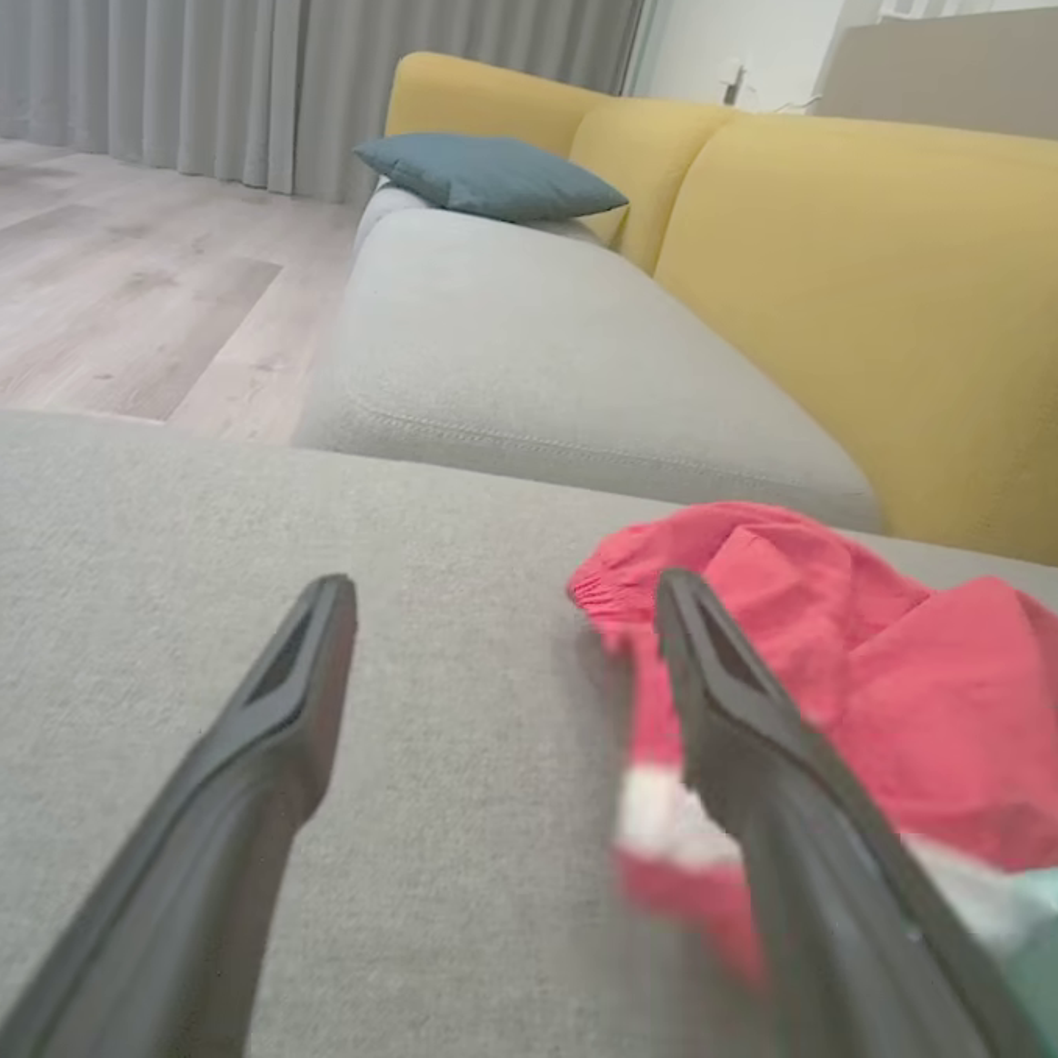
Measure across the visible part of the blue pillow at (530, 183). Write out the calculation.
True span ≈ 65.4 cm
Edges: (354, 150), (626, 201)
Span in the image = √((626 - 354)² + (201 - 150)²) = 277 px
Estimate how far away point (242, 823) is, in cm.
6.9
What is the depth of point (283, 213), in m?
3.035
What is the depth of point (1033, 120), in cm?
108.3
